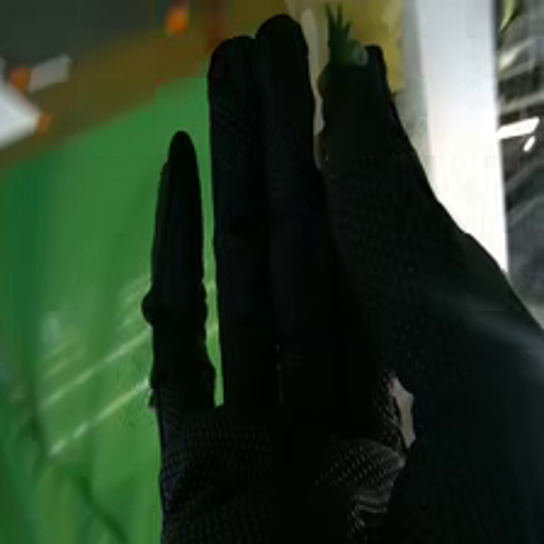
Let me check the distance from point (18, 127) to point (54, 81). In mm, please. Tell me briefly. Straight-line distance, point (18, 127) to point (54, 81): 64 mm.
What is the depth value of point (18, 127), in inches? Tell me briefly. Looking through the camera, point (18, 127) is about 9.8 in away.
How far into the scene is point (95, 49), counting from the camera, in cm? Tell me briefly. From the lens, point (95, 49) is about 21.7 cm away.
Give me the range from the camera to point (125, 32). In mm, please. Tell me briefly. Point (125, 32) lies at roughly 220 mm from the camera.
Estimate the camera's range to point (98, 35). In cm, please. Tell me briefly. The distance between the lens and point (98, 35) is 20.5 cm.
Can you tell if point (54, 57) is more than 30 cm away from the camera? nope
